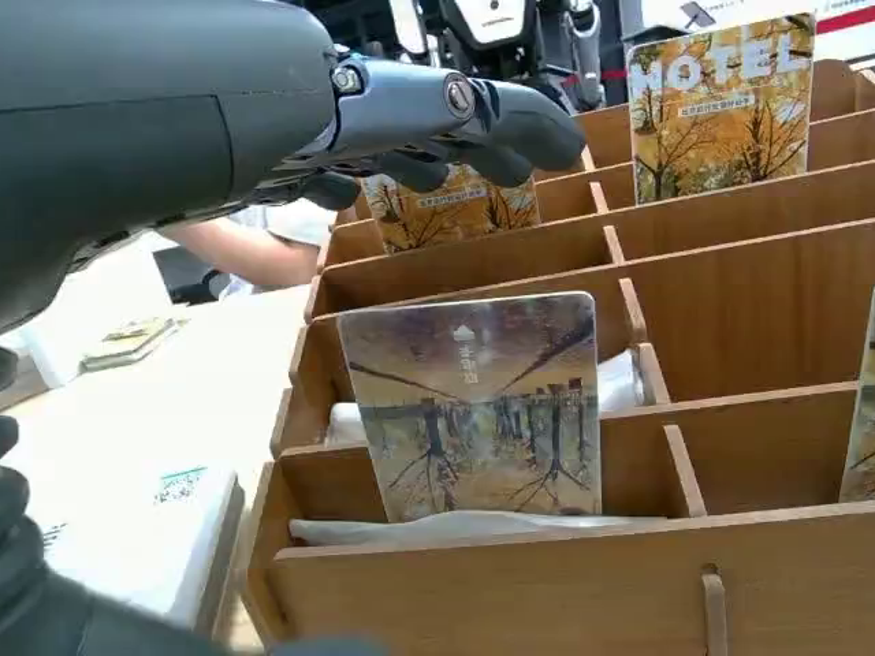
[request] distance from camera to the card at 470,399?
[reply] It's 12.1 centimetres away.
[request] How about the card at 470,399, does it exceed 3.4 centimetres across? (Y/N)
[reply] Y
